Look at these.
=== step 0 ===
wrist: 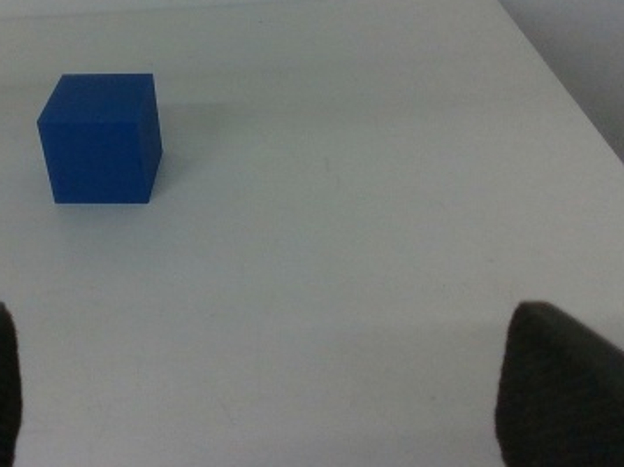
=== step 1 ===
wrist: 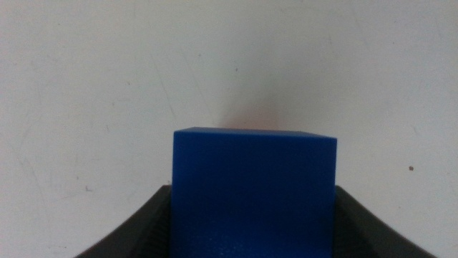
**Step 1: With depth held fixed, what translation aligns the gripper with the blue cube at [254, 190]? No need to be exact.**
right by 0 cm, up by 2 cm

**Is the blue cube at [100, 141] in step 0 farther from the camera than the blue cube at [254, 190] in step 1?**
yes

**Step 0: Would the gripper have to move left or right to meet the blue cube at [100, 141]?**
left

